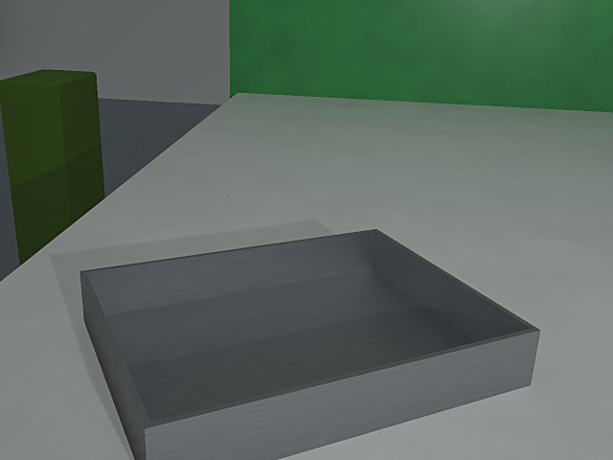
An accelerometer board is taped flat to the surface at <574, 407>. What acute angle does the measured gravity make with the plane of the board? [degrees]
90
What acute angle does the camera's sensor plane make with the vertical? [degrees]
20
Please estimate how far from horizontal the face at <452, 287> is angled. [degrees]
90
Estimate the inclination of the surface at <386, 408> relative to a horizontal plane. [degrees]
90
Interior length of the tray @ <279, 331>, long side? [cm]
16.0
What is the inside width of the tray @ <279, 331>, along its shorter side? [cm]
12.4
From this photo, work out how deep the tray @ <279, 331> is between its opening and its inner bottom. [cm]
2.4
